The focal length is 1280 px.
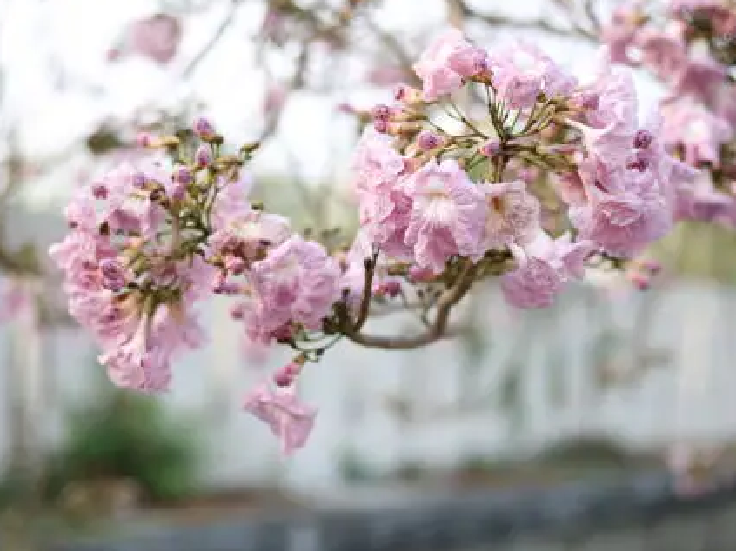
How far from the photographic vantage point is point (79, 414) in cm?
496

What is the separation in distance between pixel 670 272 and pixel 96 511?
14.1ft

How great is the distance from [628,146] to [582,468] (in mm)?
6224

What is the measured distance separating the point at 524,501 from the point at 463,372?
1408 mm

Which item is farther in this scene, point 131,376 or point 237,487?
point 237,487

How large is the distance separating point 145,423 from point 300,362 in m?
4.00

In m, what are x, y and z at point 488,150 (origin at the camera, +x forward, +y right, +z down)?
(1.03, 0.10, -0.10)

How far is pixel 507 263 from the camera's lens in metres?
1.17

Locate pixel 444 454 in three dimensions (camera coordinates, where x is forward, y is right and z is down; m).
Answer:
(6.67, 0.40, 0.93)

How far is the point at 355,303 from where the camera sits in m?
1.21

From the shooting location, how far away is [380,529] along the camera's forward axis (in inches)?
183

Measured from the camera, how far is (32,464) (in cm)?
444

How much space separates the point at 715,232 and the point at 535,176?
22.6 feet

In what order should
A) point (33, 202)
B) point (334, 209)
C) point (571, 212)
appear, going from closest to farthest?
point (571, 212), point (33, 202), point (334, 209)

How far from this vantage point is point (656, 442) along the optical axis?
859cm

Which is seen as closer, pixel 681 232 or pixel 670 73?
pixel 670 73

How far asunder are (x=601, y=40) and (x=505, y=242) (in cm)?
72

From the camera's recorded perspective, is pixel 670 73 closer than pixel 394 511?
Yes

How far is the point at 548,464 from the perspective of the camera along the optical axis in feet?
23.9

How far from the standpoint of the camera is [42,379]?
434 centimetres

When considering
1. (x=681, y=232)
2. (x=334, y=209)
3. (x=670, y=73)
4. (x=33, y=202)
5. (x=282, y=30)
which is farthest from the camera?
(x=681, y=232)

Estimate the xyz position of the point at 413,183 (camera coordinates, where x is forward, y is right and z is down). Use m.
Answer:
(1.00, 0.04, -0.07)

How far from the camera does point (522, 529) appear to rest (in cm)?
548
